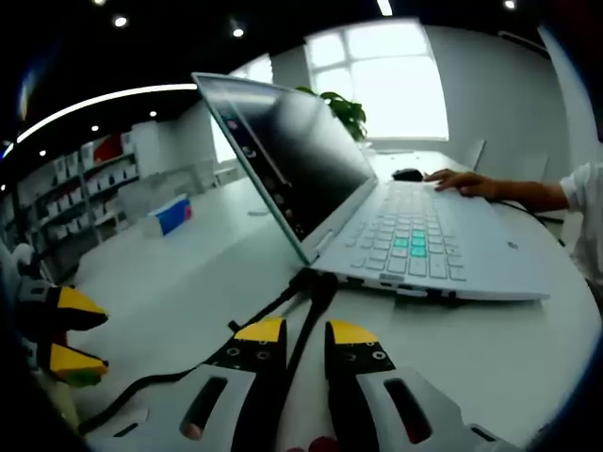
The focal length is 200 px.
The distance from the camera to the potted plant near (344,108) comes out to 0.507 m.
The distance from the open silver laptop near (415,250) to the potted plant near (344,108) is 0.501 m.
Seen from the camera, the open silver laptop near (415,250) lies further off than pixel (246,336) by about 0.094 m.
The estimated depth of pixel (198,243) from the camera is 0.316 m.
Between pixel (228,286) and pixel (191,140), the lens is nearest to pixel (228,286).
Looking at pixel (315,388) and pixel (348,287), the one further back is pixel (348,287).
From where the picture was taken, pixel (183,125) is about 3.816 m away.
